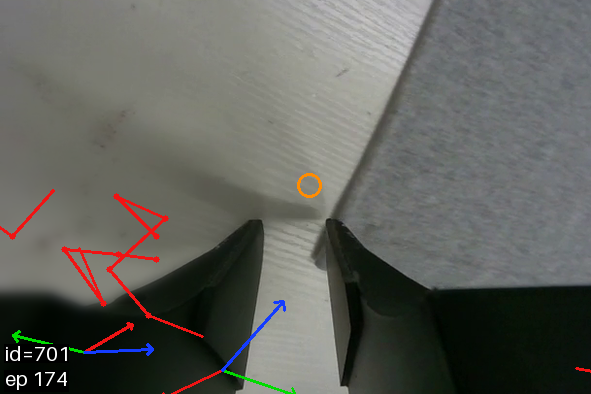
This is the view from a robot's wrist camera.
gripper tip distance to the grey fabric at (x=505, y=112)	106 mm
